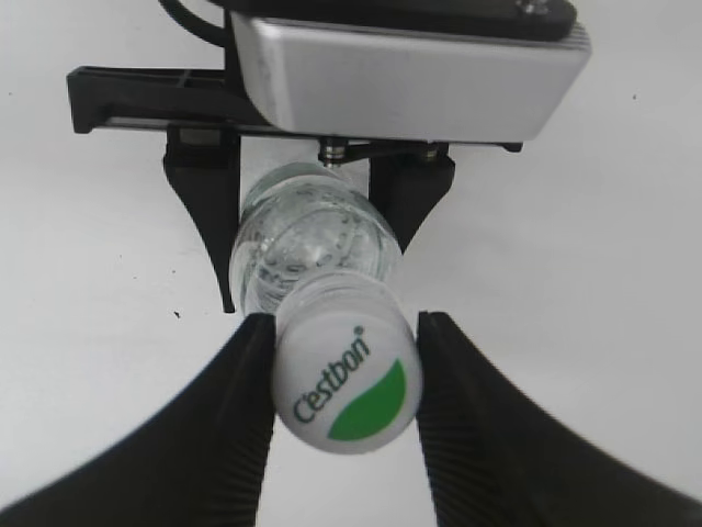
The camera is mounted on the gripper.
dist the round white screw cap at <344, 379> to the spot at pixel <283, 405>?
around 1.3 centimeters
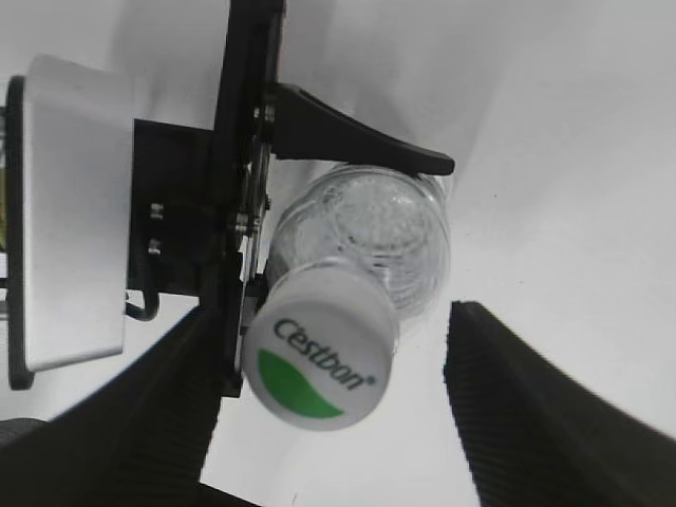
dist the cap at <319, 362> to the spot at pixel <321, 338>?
around 0.5 centimeters
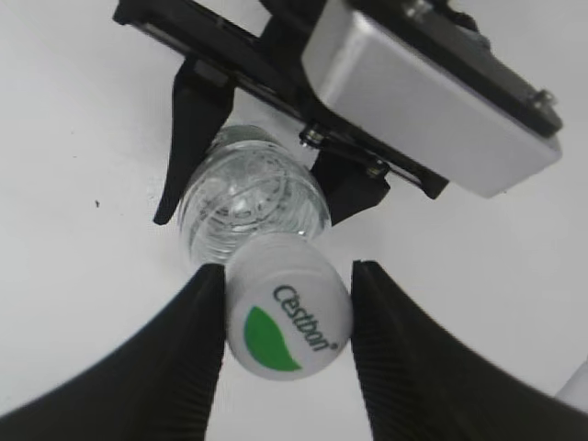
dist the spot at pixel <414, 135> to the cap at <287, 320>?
around 5.4 centimeters
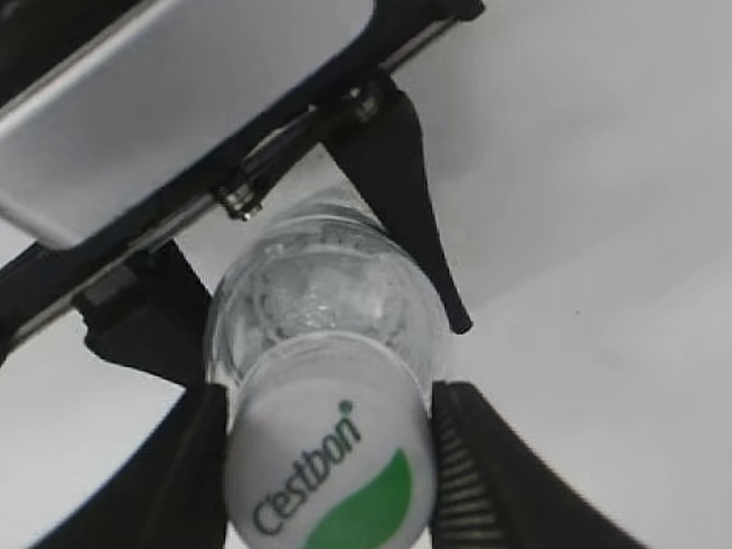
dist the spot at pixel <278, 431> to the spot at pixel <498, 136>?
around 19.6 centimeters
